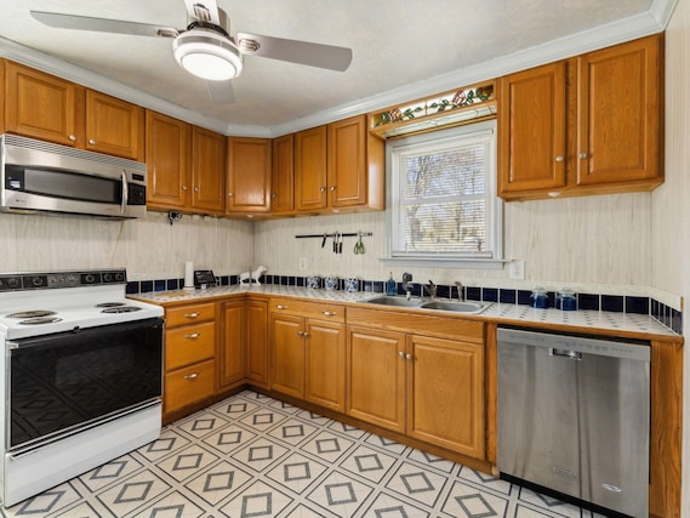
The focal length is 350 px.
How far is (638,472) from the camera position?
1596mm

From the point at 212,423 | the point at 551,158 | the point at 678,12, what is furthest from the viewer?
the point at 212,423

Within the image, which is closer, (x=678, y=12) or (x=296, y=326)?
(x=678, y=12)

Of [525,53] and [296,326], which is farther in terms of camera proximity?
[296,326]

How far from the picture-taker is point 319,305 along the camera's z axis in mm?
2667

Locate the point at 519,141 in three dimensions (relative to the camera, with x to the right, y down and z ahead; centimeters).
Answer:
(105, -71, 210)

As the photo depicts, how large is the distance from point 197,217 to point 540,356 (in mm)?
3018

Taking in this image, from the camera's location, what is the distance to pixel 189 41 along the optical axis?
1.31 meters

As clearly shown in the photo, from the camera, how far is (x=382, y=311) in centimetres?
236

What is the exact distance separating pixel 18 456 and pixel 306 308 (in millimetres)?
1781

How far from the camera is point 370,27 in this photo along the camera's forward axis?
1874 mm

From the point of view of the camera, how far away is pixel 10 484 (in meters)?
1.70

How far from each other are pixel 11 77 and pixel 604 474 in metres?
3.83

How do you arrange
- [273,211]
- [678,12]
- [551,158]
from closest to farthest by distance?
1. [678,12]
2. [551,158]
3. [273,211]

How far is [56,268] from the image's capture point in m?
2.40

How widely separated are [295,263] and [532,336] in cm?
233

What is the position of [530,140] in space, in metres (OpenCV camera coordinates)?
(1.10, -0.70, 2.07)

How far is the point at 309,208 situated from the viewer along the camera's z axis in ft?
10.2

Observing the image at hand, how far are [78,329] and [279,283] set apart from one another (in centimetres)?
192

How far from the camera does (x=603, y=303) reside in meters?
2.12

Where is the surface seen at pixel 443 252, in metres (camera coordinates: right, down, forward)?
(0.77, -0.05, 2.75)

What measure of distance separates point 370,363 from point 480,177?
5.17 feet
